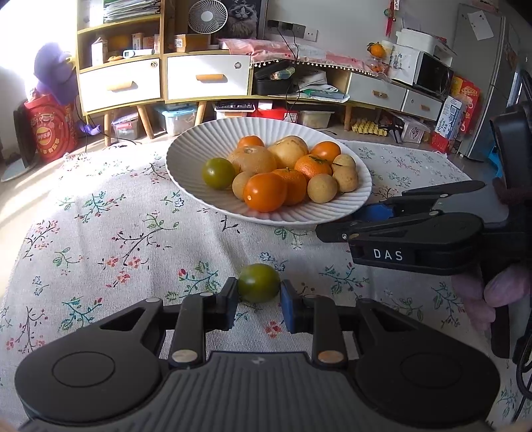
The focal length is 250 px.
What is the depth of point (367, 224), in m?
0.155
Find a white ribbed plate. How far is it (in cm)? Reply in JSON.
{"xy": [215, 138], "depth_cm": 27.0}
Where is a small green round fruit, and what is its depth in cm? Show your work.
Location: (259, 282)
Opposite edges: (257, 263), (260, 302)
Apparent size = √((260 - 257)² + (302 - 263)²) = 39 px
True size ≈ 2.3 cm
Depth = focal length × true size / apparent size = 250 × 2.3 / 39 = 14.7 cm
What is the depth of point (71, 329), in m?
0.116
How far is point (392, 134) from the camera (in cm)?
136.0
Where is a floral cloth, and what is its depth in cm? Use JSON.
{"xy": [117, 236], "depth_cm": 18.2}
